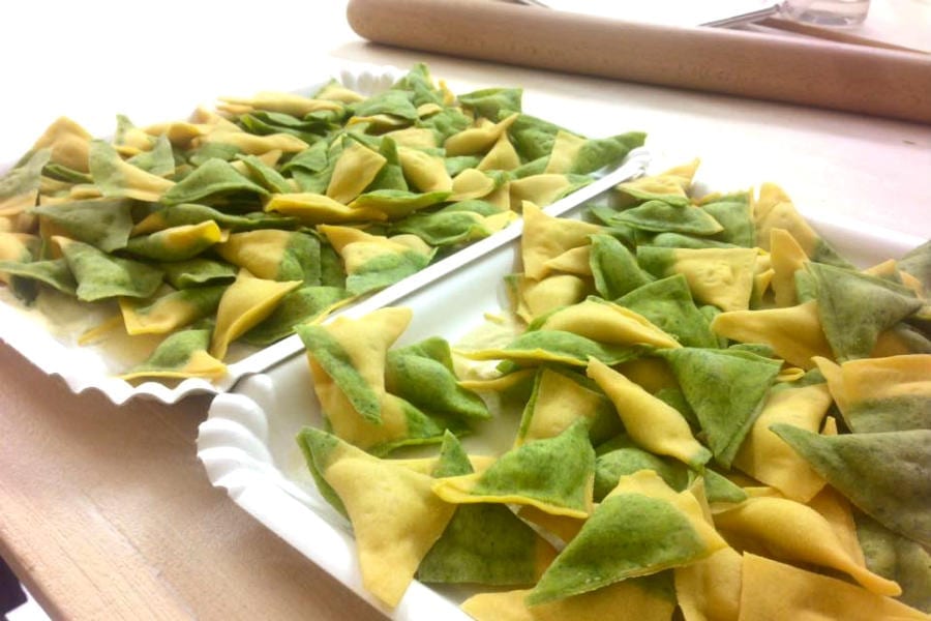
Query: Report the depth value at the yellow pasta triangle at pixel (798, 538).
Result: 12.0 inches
